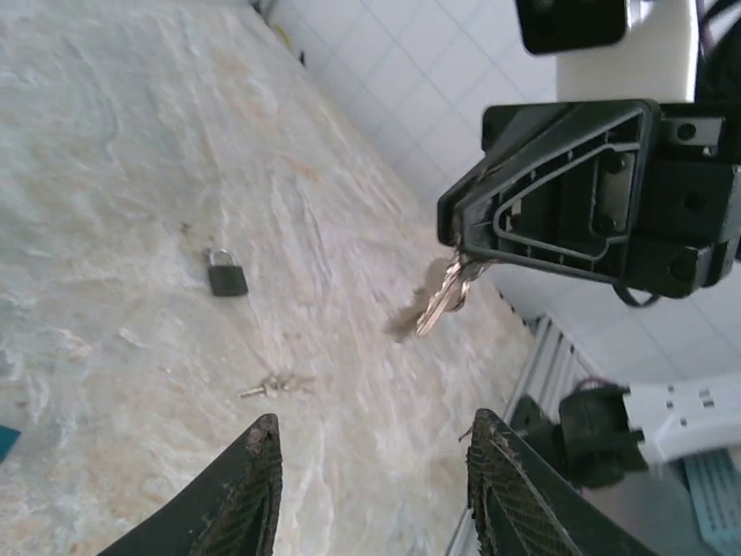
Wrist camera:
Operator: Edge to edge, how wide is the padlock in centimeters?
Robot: Around 3.0 cm
